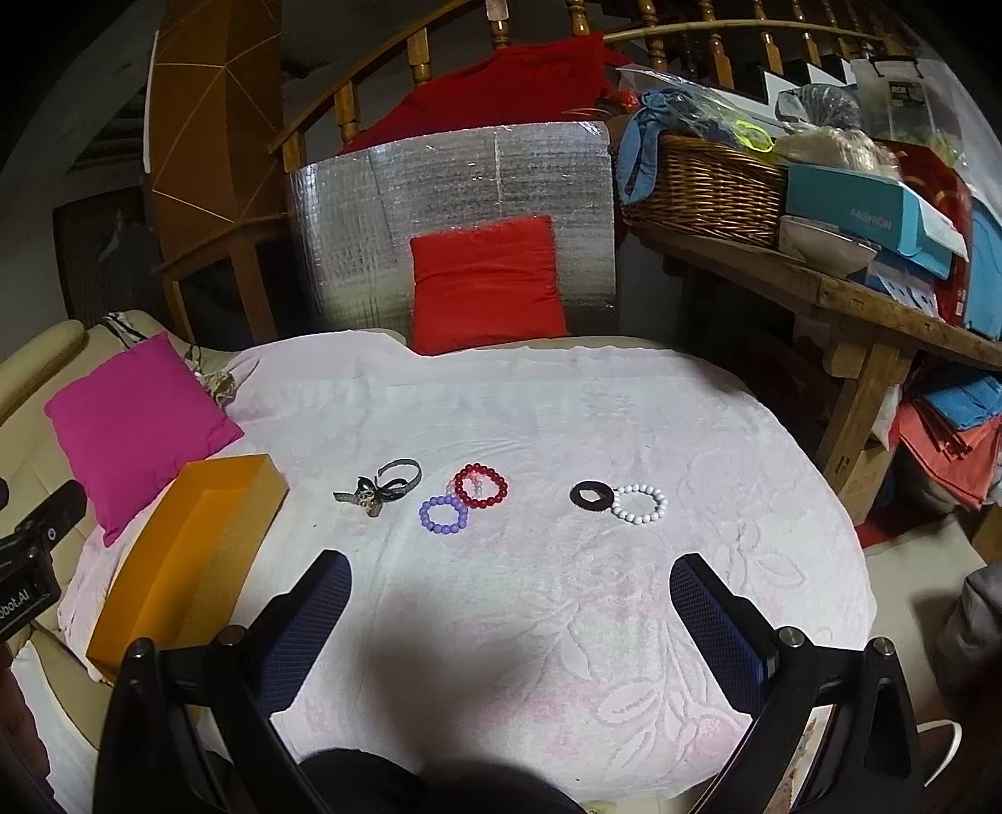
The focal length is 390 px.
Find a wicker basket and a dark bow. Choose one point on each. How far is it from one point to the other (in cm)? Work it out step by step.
Wicker basket: at (702, 188), depth ≈ 56.5 cm
Dark bow: at (376, 492), depth ≈ 45.7 cm
Offset in the image plane ≈ 78.2 cm
Depth offset = 56.5 - 45.7 = 10.8 cm
Straight-line distance = √(offset in the image plane² + depth offset²) = √(78.2² + 10.8²) = 78.9 cm
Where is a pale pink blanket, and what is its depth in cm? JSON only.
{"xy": [533, 407], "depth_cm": 59.6}
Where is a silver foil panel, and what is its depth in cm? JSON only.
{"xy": [439, 207], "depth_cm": 96.7}
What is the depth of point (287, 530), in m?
0.423
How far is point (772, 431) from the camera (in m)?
0.488
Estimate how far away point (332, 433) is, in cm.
60.1
